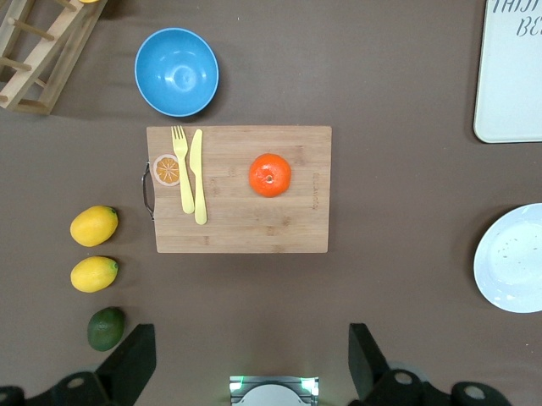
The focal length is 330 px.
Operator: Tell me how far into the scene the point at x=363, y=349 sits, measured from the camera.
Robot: About 12.5 cm
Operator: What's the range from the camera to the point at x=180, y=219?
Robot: About 62.1 cm
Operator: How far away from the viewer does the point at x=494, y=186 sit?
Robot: About 62.3 cm
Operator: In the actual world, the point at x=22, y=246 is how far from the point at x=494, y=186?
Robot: About 92.8 cm
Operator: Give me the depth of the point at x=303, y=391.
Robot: About 71.9 cm
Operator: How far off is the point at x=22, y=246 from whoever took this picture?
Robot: About 64.5 cm
